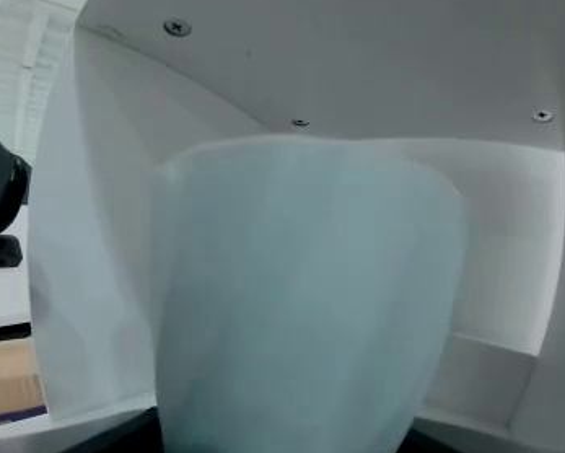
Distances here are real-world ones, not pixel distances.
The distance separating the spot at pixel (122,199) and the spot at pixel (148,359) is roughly 4.2 inches.
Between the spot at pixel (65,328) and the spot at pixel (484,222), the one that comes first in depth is the spot at pixel (65,328).
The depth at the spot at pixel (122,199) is 5.1 inches.
